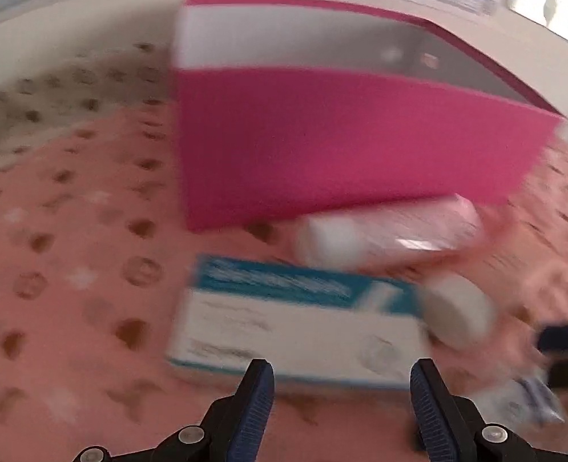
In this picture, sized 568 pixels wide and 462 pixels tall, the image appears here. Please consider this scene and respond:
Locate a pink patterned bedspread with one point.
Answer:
(27,332)

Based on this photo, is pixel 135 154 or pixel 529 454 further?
pixel 135 154

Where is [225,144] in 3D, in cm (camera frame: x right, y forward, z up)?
(-3.1, 18.1, 4.5)

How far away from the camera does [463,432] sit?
0.066 m

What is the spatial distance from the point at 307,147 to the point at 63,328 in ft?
0.556

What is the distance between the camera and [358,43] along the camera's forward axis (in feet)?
1.244

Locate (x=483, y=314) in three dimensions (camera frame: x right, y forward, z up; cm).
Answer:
(10.1, 15.5, -4.1)

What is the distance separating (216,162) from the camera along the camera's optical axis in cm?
18.7

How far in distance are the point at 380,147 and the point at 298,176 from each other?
0.053 meters

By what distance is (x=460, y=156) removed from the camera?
0.226m

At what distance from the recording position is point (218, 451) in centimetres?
7.0

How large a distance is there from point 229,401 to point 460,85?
385 mm

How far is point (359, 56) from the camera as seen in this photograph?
0.393 metres

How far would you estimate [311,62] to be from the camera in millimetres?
389

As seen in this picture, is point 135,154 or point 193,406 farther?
point 135,154

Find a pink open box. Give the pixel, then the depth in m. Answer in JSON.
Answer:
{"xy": [341, 143], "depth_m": 0.198}

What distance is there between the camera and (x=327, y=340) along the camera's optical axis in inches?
6.04

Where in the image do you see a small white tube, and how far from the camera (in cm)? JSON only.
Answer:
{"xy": [518, 398], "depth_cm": 13.4}

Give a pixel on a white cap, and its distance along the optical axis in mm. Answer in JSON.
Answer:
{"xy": [455, 312], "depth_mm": 158}

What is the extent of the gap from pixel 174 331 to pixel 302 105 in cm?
13.1

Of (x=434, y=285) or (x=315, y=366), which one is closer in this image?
(x=315, y=366)
